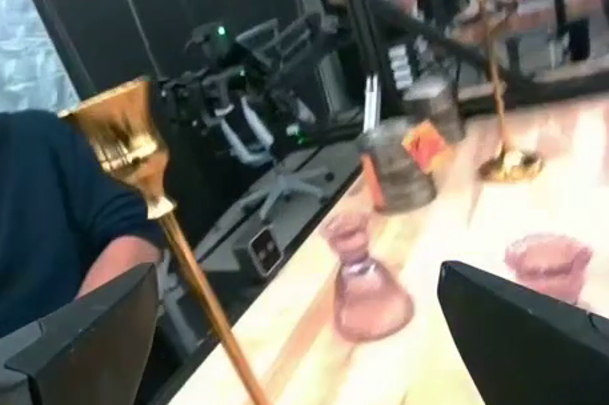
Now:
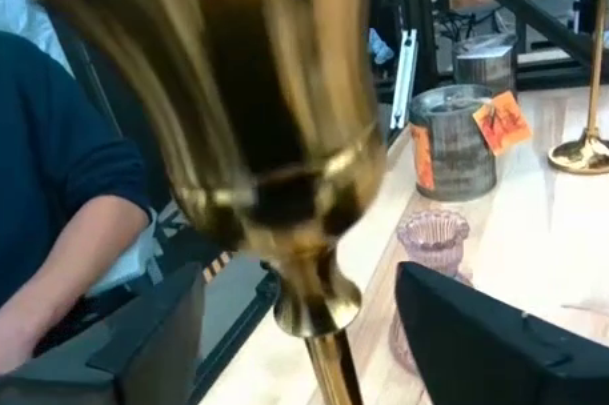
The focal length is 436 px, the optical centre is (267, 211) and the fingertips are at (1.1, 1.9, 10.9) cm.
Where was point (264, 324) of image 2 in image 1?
[239, 323]
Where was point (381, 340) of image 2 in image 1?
[328, 320]
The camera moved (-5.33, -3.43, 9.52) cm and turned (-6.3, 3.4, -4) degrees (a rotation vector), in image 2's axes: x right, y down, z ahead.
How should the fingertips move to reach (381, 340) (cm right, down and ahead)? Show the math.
In image 1: (328, 320)
Lens distortion: small
Corrected for the turn = (328, 320) rotated by (6.3, -3.4, 4) degrees = (295, 273)
Parallax in x = 295 - 381 = -86 px
Pixels from centre = 295 - 267 = 28 px
Depth = (focal length × move right - pixels from centre × move ahead) / parallax = (436 × (-5.33) - 28 × 9.52) / (-86) = (-2323.88 - 266.56) / (-86) = -2590.44 / (-86) = 30.1 cm
Right of the camera = (x - centre x) × depth / focal length = (381 - 267) × 30.1 / 436 = 7.9 cm
Down from the camera = (y - centre y) × depth / focal length = (340 - 211) × 30.1 / 436 = 8.9 cm
Offset = (right, down, depth) - fingertips = (7.9, 8.9, 30.1) - (1.1, 1.9, 10.9) = (6.8, 7.0, 19.2) cm
Between the fingers? no
